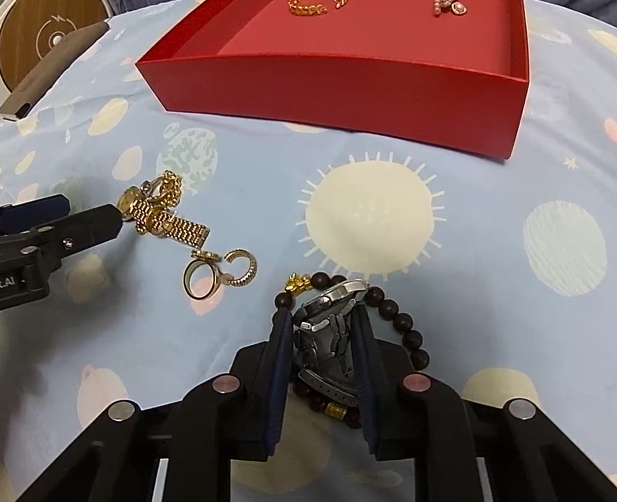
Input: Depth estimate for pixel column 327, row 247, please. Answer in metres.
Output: 0.158 metres.
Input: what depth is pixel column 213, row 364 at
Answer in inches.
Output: 5.7 inches.
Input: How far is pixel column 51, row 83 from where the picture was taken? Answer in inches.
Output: 14.5 inches.
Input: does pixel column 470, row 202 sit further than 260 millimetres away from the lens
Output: No.
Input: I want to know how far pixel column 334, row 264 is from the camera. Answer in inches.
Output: 6.0 inches.
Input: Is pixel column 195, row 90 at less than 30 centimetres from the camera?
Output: Yes.
